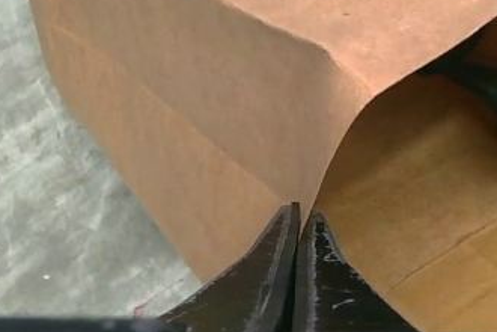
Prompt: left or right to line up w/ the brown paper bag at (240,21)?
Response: left

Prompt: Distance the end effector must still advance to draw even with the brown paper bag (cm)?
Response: 2.8 cm

